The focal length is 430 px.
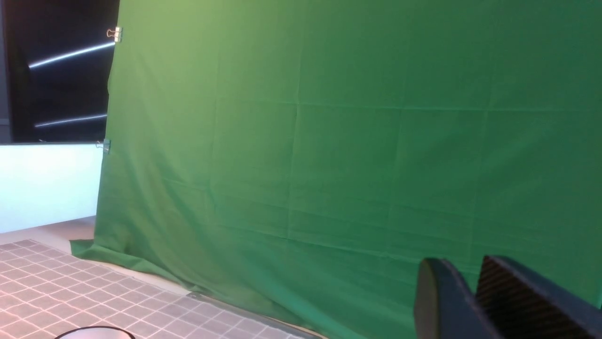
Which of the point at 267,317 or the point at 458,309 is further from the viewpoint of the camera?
the point at 267,317

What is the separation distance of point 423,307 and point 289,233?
73.6 cm

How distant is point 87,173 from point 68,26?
44.1 cm

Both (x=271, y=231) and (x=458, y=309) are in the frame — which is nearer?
(x=458, y=309)

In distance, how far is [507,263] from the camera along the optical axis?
10.2 cm

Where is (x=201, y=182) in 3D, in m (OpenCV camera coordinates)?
(-0.229, 0.012, 0.908)

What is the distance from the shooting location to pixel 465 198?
2.254 ft

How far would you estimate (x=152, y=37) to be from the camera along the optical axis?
95.1 centimetres

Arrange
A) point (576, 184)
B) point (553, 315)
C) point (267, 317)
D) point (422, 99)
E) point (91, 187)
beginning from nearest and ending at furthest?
1. point (553, 315)
2. point (576, 184)
3. point (422, 99)
4. point (267, 317)
5. point (91, 187)

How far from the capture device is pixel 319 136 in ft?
2.59

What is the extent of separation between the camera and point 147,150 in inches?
38.33

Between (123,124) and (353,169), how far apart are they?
0.57 m

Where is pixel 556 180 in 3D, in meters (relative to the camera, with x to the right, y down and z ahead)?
(0.364, 0.004, 0.634)

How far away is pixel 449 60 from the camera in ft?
2.26

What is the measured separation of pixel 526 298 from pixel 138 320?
79.6 cm

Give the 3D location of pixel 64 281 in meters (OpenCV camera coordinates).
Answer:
(-0.497, 0.212, 0.869)

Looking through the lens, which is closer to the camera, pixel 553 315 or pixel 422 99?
pixel 553 315

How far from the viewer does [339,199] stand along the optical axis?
0.78m

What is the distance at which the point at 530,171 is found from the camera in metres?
0.65

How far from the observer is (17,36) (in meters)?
1.15

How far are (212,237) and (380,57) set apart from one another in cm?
49.3

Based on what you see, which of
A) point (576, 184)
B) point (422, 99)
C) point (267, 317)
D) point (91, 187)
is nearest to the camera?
point (576, 184)

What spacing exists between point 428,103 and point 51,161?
108.6 cm
